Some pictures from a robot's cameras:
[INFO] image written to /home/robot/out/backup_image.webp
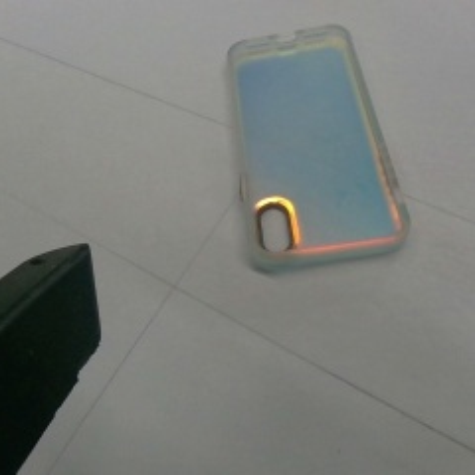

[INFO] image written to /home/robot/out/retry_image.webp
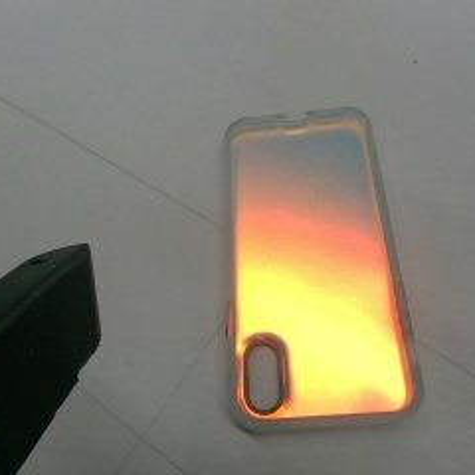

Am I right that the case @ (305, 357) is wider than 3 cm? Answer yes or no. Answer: yes
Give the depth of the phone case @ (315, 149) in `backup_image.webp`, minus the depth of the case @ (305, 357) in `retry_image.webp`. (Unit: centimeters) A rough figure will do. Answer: 5 cm
